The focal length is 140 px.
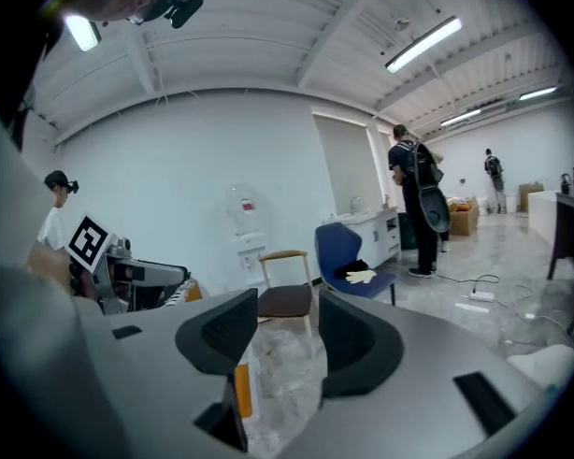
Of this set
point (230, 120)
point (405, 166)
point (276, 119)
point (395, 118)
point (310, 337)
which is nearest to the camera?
point (310, 337)

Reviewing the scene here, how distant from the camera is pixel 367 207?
2.21 metres

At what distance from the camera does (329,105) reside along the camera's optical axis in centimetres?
184.2

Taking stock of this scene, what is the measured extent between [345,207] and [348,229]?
998 millimetres

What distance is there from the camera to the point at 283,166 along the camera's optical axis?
1.55 meters

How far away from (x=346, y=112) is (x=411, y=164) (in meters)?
1.81

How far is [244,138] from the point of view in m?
1.39

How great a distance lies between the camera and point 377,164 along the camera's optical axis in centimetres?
242.6

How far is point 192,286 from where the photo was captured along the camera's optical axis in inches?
41.44

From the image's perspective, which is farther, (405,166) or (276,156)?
(276,156)

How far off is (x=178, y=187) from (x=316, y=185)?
155.5cm

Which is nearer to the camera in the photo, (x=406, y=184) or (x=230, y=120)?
(x=406, y=184)

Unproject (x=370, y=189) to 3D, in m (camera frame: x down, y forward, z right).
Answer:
(-0.720, 2.271, 1.513)

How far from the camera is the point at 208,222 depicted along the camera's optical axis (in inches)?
50.66

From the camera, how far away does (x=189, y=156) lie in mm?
1203

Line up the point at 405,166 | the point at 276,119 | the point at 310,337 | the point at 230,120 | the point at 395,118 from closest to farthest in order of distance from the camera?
the point at 310,337
the point at 405,166
the point at 230,120
the point at 276,119
the point at 395,118

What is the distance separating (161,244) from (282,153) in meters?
1.64

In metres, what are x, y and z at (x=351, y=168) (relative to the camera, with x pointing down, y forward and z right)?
(-0.998, 2.088, 1.054)

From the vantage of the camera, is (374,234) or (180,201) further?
(374,234)

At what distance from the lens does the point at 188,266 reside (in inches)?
47.88

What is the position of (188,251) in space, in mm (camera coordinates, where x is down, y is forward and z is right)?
(225, 1219, -959)

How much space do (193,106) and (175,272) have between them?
2.06 meters

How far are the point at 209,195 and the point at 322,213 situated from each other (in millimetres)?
1292
